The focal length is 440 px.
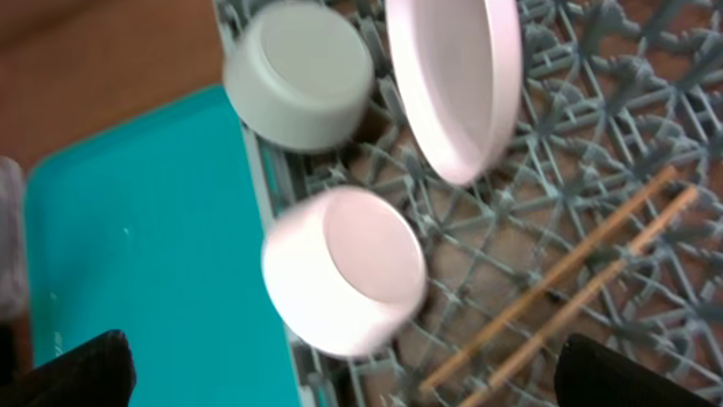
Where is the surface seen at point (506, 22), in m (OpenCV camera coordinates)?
(0.069, -0.087, 0.212)

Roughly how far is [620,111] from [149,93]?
0.469 metres

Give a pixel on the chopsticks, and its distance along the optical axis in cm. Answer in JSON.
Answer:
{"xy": [580, 302], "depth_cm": 32.9}

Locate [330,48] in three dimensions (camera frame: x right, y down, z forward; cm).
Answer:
(-2.3, -11.6, 32.8)

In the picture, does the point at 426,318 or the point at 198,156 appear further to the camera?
the point at 198,156

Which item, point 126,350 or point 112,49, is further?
point 112,49

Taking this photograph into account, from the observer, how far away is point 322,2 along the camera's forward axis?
42.6 centimetres

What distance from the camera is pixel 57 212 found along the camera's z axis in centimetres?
48.8

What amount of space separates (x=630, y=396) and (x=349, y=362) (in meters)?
0.315

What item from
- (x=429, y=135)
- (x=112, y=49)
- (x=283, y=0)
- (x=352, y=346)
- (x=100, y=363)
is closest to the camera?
(x=100, y=363)

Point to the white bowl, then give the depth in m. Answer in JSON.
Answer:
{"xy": [303, 71], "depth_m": 0.313}

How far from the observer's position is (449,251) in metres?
0.376

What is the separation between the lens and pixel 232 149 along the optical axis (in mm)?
449

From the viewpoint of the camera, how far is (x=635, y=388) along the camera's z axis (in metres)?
0.073

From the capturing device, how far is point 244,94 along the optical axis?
31.6cm

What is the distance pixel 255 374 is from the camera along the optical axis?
1.322 ft

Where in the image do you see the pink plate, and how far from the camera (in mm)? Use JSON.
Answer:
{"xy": [457, 60], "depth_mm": 302}

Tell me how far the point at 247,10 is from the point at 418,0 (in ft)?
0.540

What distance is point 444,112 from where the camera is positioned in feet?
1.075

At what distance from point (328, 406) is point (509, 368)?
0.144 meters
